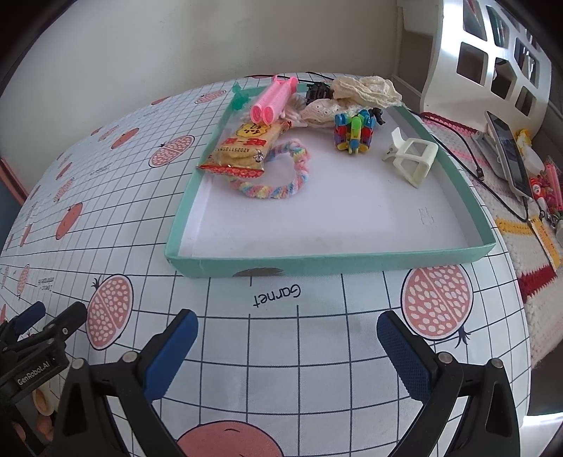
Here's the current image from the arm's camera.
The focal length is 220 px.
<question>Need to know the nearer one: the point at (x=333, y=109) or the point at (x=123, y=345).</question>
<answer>the point at (x=123, y=345)</answer>
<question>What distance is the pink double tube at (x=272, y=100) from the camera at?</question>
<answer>18.6 cm</answer>
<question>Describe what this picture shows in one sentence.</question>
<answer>A black gripper with blue pads reaches over a table with a fruit-patterned grid cover, where a green-rimmed white tray holds a snack packet, a braided pastel ring, a colourful toy and other small items.</answer>
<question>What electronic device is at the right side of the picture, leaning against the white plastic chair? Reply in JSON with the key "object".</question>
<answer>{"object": "smartphone"}</answer>
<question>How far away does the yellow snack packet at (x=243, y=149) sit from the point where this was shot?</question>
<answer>15.9 cm</answer>
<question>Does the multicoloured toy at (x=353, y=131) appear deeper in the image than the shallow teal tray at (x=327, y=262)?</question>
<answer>yes</answer>
